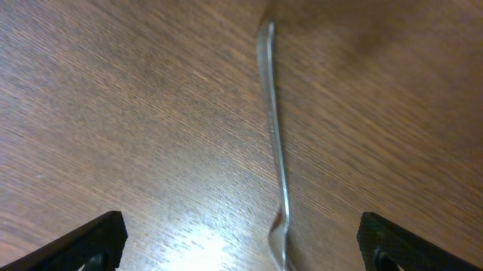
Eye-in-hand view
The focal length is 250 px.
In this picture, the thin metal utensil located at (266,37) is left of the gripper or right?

Right.

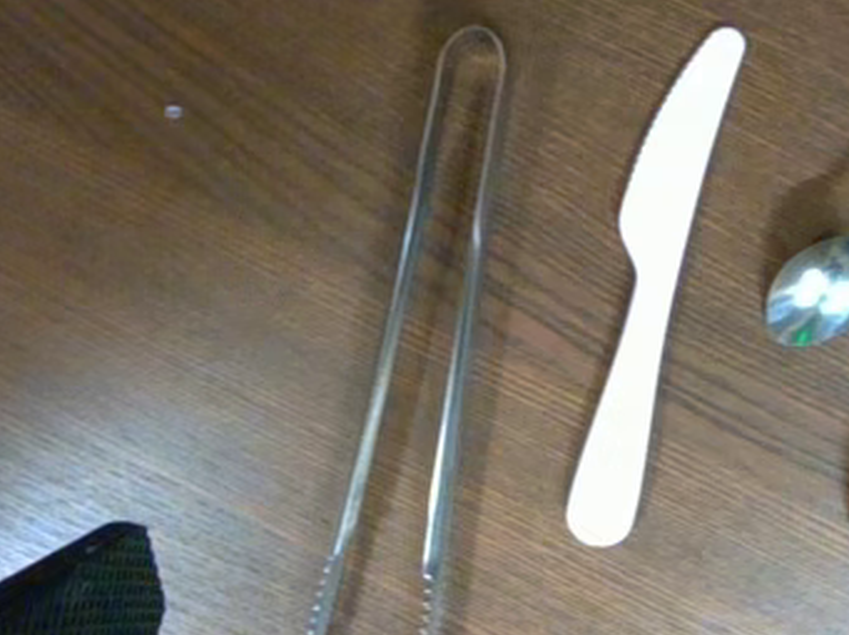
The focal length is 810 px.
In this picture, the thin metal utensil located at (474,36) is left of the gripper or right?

Left.

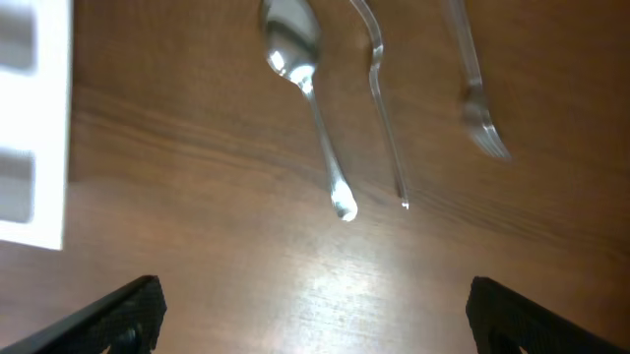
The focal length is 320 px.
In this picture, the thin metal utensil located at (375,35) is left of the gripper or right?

Right.

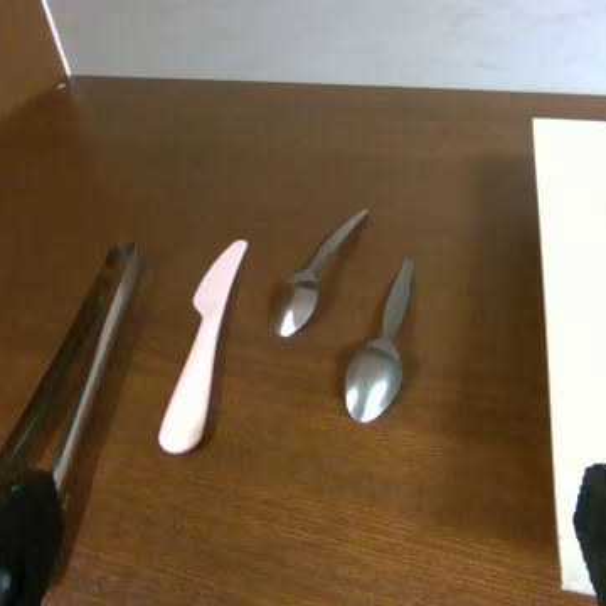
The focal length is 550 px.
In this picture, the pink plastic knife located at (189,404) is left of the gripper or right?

Left.

